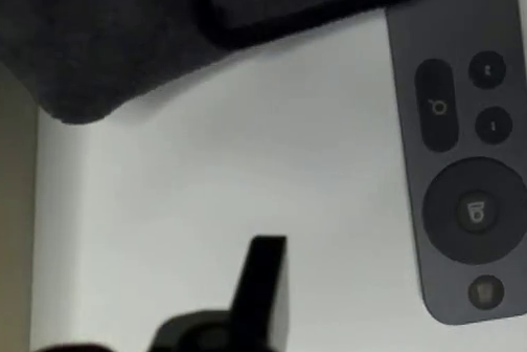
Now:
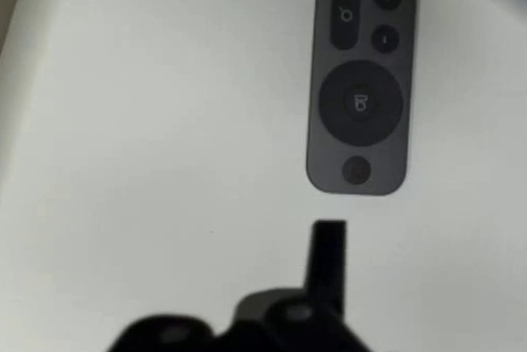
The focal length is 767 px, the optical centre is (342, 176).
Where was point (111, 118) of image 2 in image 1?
[176, 271]
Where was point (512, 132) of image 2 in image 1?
out of view
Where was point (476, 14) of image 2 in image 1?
out of view
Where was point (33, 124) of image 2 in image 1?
[91, 295]
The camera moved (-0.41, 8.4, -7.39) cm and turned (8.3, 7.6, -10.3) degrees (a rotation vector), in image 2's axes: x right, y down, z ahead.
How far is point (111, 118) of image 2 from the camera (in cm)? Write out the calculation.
In image 1: (176, 271)
Lens distortion: small
With the camera's turn undone = (176, 271) rotated by (-8.3, -7.6, 10.3) degrees = (34, 349)
Parallax in y = 349 - 118 = 231 px
Pixels from centre = 349 - 176 = 173 px
Depth = (focal length * move down - pixels from centre * move ahead) / parallax = (767 * 8.4 - 173 * (-7.39)) / 231 = (6442.8 - (-1278.47)) / 231 = 7721.27 / 231 = 33.4 cm
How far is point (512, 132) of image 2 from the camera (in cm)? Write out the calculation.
In image 1: out of view, so can't triangulate
Depth by eye: about 36.3 cm
